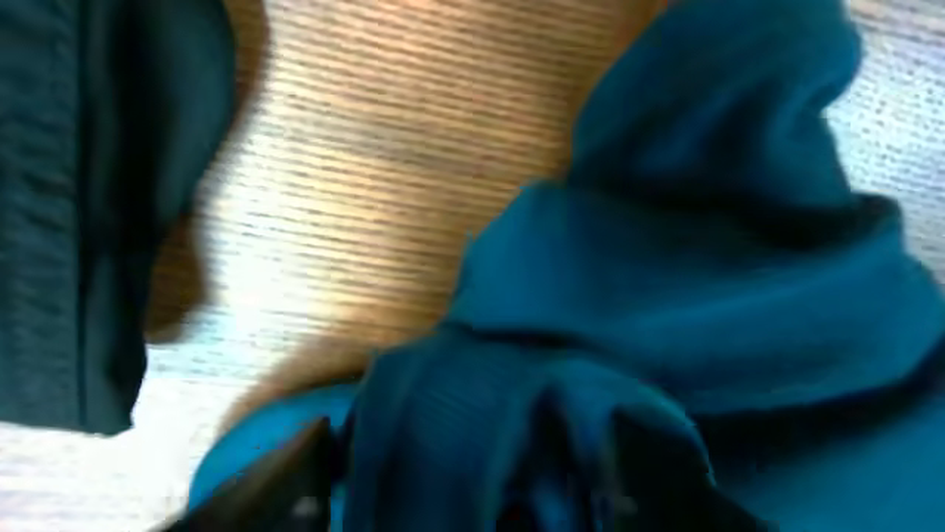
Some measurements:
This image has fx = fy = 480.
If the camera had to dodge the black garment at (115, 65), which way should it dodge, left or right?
Right.
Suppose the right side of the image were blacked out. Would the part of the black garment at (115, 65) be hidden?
No.
